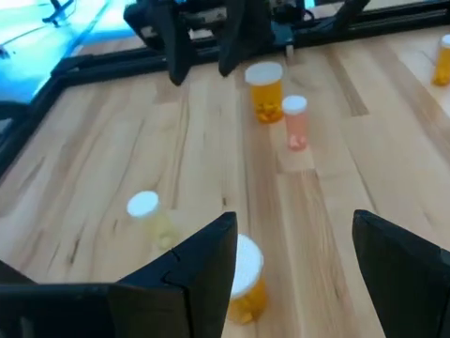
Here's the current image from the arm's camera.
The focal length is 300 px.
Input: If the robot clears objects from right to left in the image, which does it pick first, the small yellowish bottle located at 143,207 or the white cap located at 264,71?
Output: The white cap
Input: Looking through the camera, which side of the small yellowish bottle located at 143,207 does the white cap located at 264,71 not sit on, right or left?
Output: Left
